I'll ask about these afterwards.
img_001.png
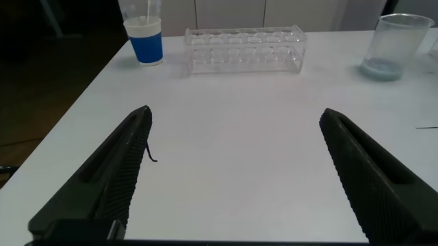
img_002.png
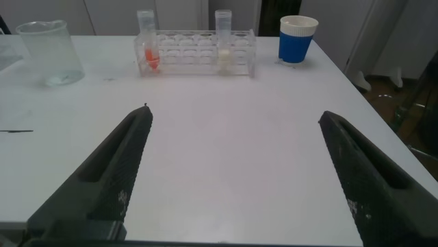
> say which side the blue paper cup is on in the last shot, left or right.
right
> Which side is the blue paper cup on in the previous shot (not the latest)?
left
